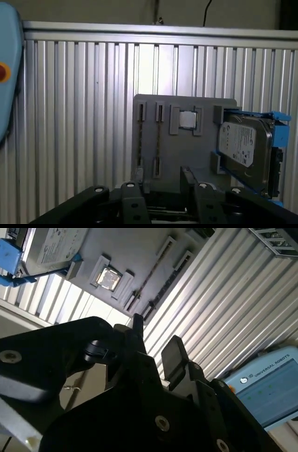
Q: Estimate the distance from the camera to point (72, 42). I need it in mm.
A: Point (72, 42) sits 359 millimetres from the camera.
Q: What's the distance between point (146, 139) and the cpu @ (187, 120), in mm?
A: The 3D distance between point (146, 139) and the cpu @ (187, 120) comes to 88 millimetres.
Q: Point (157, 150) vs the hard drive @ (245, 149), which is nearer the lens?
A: Comparing point (157, 150) with the hard drive @ (245, 149), the nearer to the camera is the hard drive @ (245, 149).
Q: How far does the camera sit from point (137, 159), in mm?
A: The camera is separated from point (137, 159) by 362 millimetres.
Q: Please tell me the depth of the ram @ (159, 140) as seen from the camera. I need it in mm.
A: The distance between the lens and the ram @ (159, 140) is 365 millimetres.
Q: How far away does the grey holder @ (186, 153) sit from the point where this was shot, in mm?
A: The camera's distance to the grey holder @ (186, 153) comes out to 370 millimetres.
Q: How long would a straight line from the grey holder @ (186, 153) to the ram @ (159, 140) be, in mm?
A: The ram @ (159, 140) lies at a distance from the grey holder @ (186, 153) of about 62 millimetres.
